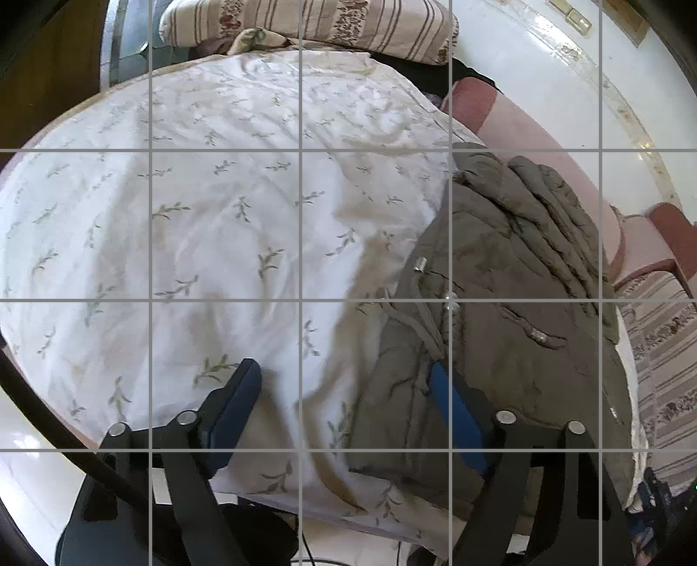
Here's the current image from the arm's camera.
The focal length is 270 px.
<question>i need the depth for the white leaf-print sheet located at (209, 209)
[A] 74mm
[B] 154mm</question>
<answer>B</answer>
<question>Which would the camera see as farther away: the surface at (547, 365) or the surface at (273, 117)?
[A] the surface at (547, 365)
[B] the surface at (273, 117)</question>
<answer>B</answer>
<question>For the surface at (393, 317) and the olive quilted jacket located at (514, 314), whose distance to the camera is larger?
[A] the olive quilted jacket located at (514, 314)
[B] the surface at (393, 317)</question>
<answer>A</answer>
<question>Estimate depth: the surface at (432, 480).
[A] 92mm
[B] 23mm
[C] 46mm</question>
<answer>A</answer>
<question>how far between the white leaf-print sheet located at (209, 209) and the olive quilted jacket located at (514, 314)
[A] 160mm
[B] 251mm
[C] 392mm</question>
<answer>B</answer>
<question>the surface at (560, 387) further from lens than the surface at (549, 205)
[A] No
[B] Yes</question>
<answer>A</answer>
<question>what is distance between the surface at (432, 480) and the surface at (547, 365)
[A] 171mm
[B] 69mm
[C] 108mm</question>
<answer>A</answer>
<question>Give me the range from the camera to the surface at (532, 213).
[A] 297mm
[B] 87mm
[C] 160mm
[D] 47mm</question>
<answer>A</answer>
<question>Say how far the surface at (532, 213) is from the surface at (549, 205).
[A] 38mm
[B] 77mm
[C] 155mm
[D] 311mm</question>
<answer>B</answer>
